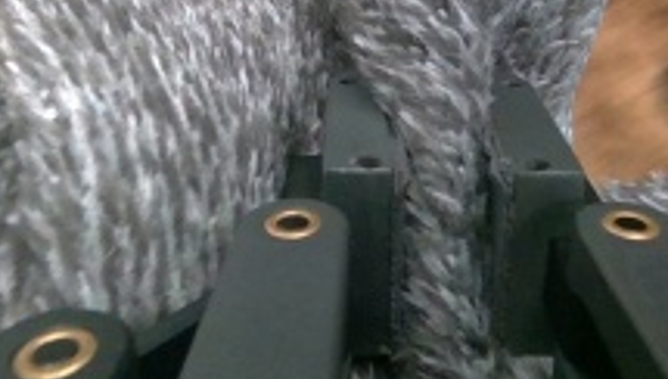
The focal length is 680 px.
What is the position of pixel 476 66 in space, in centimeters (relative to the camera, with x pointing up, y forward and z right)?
(1.8, 9.6, 2.1)

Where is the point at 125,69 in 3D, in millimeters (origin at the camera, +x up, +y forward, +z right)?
(18, 104, -32)

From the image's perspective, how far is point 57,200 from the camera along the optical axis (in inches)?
3.72

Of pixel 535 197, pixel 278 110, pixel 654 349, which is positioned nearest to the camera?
pixel 654 349

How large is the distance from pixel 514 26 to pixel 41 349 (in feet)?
0.28

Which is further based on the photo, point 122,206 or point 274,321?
point 122,206

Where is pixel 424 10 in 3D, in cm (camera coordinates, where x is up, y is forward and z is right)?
(2.6, 9.5, 1.3)

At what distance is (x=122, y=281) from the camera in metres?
0.10

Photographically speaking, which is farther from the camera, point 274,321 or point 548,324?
point 548,324

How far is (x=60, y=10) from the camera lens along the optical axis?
0.346 ft

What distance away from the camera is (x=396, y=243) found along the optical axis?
0.290 feet

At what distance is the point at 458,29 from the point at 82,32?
0.189 ft

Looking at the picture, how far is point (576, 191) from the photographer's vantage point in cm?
8.3

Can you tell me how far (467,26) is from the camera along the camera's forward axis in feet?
0.32

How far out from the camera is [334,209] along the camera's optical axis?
80 millimetres

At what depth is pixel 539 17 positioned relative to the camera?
0.12 m

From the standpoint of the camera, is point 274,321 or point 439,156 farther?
point 439,156

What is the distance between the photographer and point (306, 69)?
0.12 meters

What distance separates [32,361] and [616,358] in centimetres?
5.4

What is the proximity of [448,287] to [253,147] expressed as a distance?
0.127 feet

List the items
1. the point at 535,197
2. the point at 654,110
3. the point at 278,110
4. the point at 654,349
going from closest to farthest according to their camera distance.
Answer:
1. the point at 654,349
2. the point at 535,197
3. the point at 278,110
4. the point at 654,110

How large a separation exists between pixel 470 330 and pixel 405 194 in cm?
2.0

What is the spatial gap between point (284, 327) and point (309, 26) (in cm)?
7.7
